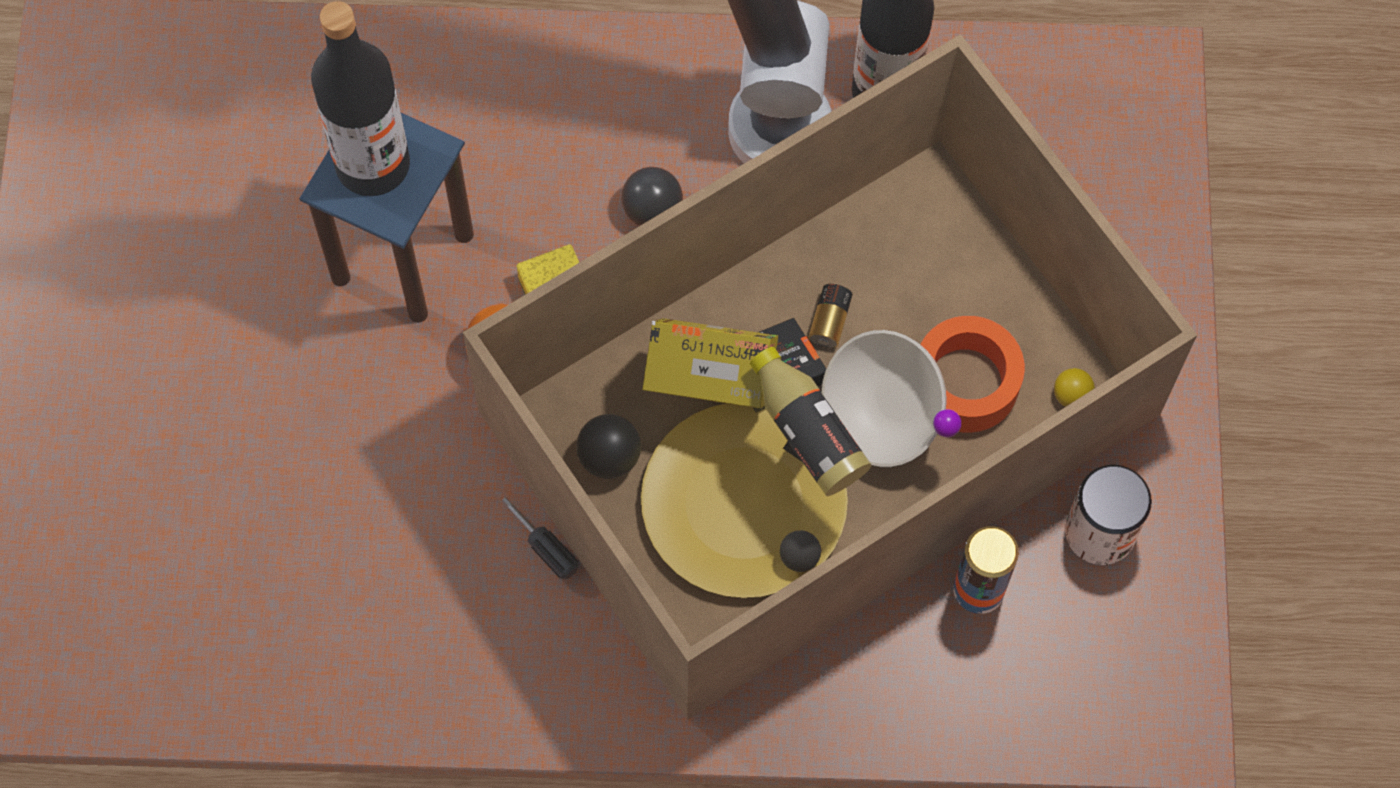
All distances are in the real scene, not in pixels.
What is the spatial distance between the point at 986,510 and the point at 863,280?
312mm

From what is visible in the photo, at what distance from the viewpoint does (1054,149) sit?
9.785 feet

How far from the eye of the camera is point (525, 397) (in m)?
2.871

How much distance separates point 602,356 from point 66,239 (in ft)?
1.961

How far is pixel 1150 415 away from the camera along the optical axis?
2846mm

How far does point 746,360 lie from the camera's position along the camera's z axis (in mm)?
2742

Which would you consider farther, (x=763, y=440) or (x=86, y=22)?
(x=86, y=22)

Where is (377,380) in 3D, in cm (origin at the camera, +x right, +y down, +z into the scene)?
(-34.2, -1.4, 288.0)

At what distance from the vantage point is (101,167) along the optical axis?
296.9cm

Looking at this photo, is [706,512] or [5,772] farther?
[5,772]

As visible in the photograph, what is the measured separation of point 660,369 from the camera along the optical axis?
275.5 centimetres

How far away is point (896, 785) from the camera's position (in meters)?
2.742

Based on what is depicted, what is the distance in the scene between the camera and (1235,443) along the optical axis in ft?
12.162

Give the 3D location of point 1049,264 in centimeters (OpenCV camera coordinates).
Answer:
(37.2, -13.8, 289.0)

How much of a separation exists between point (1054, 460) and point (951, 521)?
13.2 centimetres

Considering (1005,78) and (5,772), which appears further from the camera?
(5,772)

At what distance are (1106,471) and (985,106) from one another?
0.399 metres
